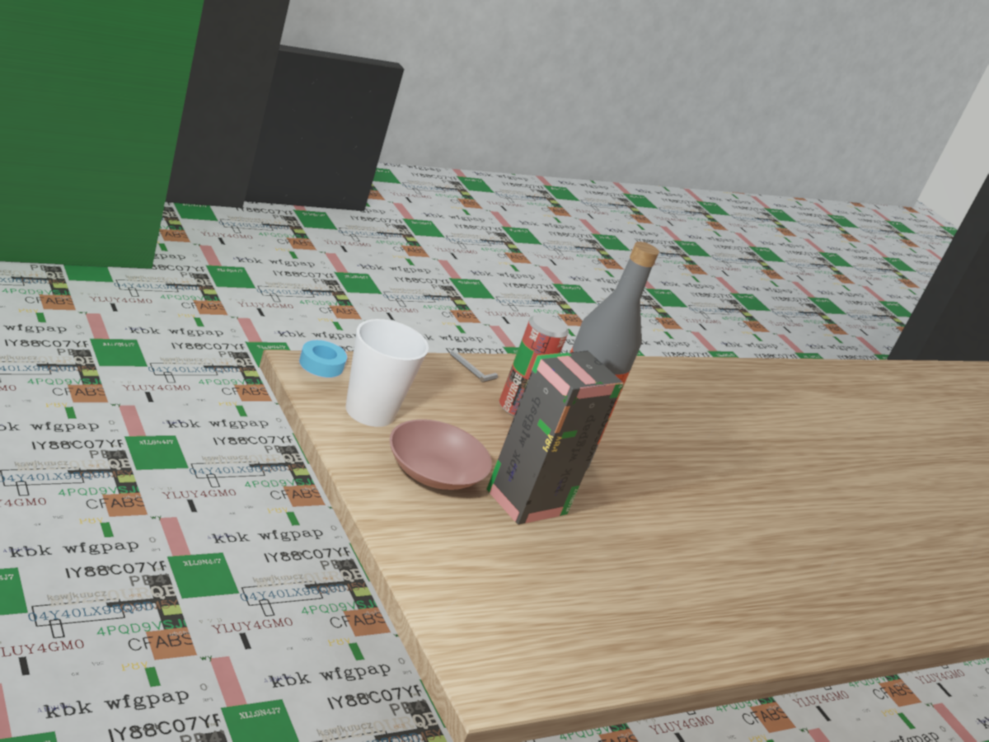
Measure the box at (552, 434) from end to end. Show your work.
Actual size ≈ 21.1 cm
Endpoints: (515, 521), (588, 351)
Size in pixels = √((588 − 515)² + (521 − 351)²) = 185 px
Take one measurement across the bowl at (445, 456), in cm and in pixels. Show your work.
Actual size ≈ 12.2 cm
Endpoints: (390, 436), (488, 473)
Size in pixels = √((488 − 390)² + (473 − 436)²) = 105 px
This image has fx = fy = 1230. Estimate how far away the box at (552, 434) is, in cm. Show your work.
Depth = focal length × actual size / size in pixels = 1230 × 21.1 / 185 = 140.3 cm
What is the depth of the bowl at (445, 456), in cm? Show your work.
Depth = focal length × actual size / size in pixels = 1230 × 12.2 / 105 = 142.9 cm
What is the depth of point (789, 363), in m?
2.007
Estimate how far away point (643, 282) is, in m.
1.419
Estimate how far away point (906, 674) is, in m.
2.872
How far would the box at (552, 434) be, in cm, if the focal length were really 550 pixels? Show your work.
Depth = focal length × actual size / size in pixels = 550 × 21.1 / 185 = 62.7 cm
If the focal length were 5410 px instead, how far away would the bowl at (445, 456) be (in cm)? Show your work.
Depth = focal length × actual size / size in pixels = 5410 × 12.2 / 105 = 628.6 cm
